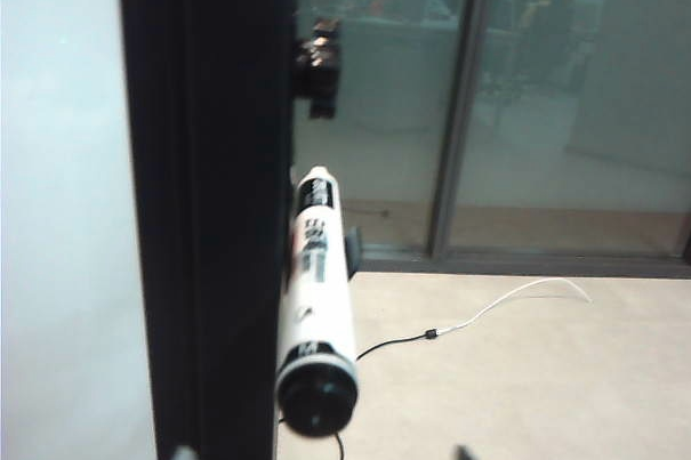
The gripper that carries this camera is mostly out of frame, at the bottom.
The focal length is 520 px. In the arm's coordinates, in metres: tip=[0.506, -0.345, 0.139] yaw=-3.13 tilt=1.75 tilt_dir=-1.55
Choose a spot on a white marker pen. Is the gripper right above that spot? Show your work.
White marker pen: at (318, 311)
Going straight down, the gripper lands at: (323, 453)
Error right in the image ≈ -0.004 m
Error up in the image ≈ 0.022 m
Image right, in the arm's axes = (cos(yaw), sin(yaw)) = (cos(-3.13), sin(-3.13)) = (-1.000, -0.012)
Image up, in the arm's axes = (-sin(yaw), cos(yaw)) = (0.012, -1.000)
Move = error right * image right + error up * image up = -0.004 * (-1.000, -0.012) + 0.022 * (0.012, -1.000) = (0.004, -0.022) m
New position = tip + move = (0.506, -0.345) + (0.004, -0.022) = (0.510, -0.367) m
Distance to move = sqrt(0.004^2 + (-0.022)^2) = 0.022 m
Lined up (within 0.02 m)? 0.022 >= 0.02, so no
